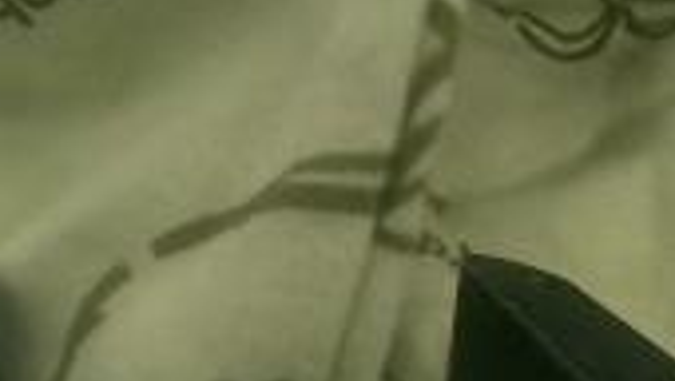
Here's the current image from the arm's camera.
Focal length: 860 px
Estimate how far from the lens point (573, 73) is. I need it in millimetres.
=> About 182 millimetres.
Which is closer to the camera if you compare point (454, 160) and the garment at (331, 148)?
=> The garment at (331, 148).
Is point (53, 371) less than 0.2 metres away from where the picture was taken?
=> Yes.
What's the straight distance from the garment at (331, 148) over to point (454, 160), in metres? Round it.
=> About 0.08 metres.
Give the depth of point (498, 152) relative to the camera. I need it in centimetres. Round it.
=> About 16 centimetres.
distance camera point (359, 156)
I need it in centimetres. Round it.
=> About 8 centimetres.
